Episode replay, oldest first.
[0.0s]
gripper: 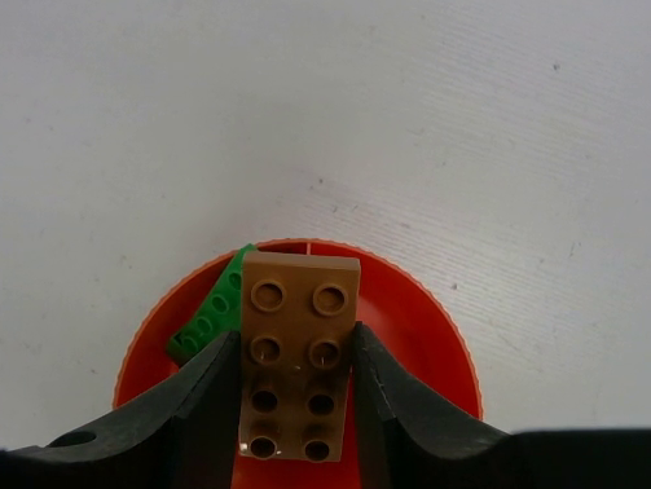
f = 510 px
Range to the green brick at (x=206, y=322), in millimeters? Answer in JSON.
{"value_mm": 213}
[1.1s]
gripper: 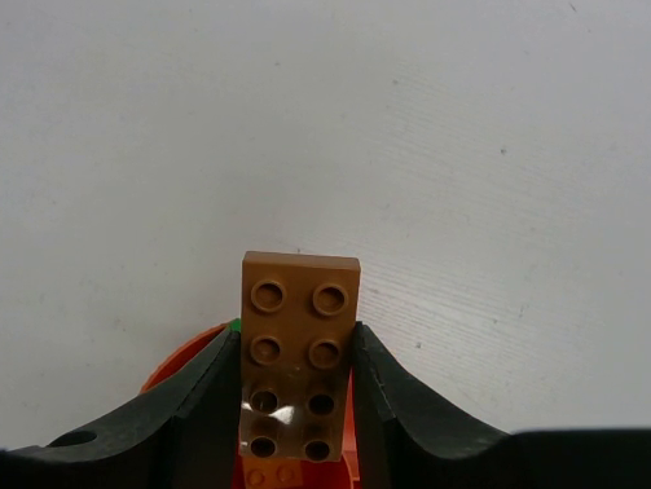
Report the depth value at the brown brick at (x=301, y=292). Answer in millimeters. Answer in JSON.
{"value_mm": 137}
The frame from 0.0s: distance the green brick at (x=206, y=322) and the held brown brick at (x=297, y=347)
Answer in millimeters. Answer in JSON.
{"value_mm": 85}
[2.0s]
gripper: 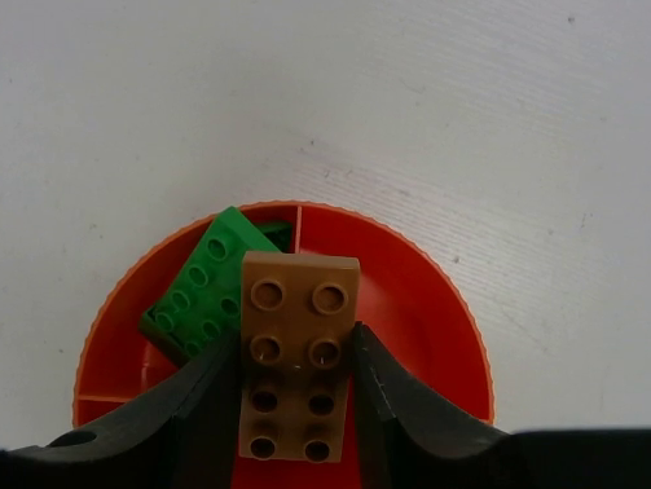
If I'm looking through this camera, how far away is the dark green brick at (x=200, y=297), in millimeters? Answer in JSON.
{"value_mm": 184}
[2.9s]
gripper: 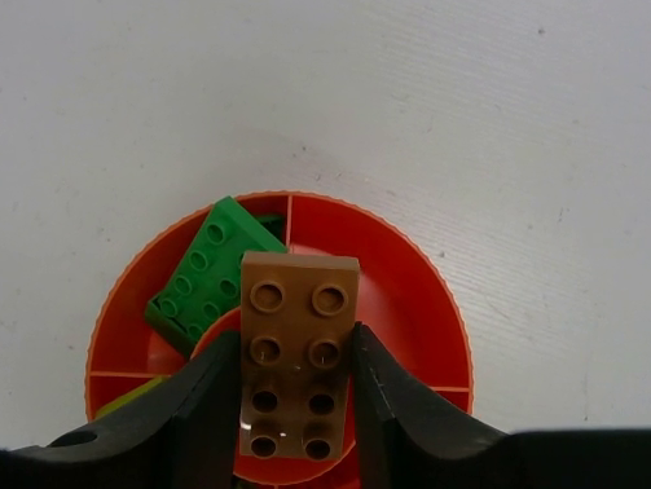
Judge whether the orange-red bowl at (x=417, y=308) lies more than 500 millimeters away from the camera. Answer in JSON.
{"value": false}
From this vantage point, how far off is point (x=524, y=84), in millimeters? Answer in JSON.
{"value_mm": 317}
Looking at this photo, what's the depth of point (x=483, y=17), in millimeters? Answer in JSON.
{"value_mm": 322}
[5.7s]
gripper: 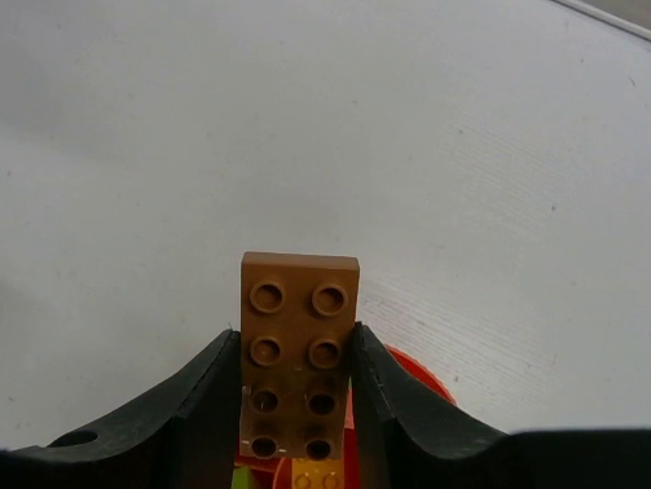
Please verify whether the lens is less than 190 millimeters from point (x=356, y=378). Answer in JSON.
{"value": true}
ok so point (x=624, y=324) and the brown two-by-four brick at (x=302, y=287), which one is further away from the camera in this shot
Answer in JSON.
{"value": "point (x=624, y=324)"}
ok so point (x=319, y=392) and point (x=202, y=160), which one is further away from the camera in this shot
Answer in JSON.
{"value": "point (x=202, y=160)"}
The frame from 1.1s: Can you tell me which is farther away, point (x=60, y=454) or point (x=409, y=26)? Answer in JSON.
{"value": "point (x=409, y=26)"}
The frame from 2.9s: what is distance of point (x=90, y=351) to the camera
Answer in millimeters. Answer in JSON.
{"value_mm": 188}
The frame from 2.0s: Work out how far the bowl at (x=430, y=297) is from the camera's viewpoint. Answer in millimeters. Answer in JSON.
{"value_mm": 196}
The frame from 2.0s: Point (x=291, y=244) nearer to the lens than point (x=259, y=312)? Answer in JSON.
{"value": false}
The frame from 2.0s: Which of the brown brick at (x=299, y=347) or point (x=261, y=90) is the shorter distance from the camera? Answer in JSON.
{"value": "brown brick at (x=299, y=347)"}
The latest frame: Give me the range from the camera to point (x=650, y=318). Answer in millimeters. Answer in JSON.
{"value_mm": 384}
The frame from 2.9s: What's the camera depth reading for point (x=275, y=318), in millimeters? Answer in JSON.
{"value_mm": 137}
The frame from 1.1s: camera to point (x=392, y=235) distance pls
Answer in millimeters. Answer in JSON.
{"value_mm": 353}
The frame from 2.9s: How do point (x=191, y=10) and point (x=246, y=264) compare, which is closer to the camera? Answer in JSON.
{"value": "point (x=246, y=264)"}
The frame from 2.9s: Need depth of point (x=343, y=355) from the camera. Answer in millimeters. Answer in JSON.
{"value_mm": 141}
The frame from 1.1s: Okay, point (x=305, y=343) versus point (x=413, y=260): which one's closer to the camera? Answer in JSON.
{"value": "point (x=305, y=343)"}
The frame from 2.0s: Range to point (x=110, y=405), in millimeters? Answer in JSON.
{"value_mm": 177}
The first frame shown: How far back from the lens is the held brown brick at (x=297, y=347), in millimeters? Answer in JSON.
{"value_mm": 139}
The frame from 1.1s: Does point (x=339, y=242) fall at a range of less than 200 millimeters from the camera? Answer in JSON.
{"value": false}
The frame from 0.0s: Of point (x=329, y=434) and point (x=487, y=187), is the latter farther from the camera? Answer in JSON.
{"value": true}
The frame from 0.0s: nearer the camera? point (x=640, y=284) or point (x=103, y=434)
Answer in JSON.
{"value": "point (x=103, y=434)"}
